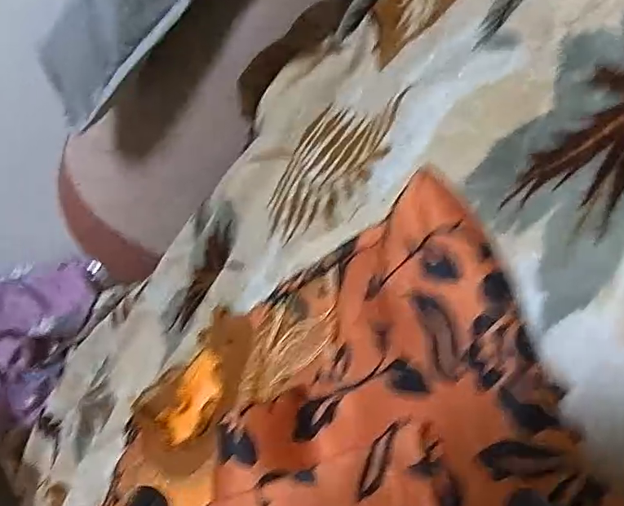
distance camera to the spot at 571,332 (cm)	15.2
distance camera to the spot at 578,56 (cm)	19.7
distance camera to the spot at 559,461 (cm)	11.9
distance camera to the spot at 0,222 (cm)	87.3
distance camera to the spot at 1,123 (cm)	75.8
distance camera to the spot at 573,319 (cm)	15.3
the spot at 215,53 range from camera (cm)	47.1
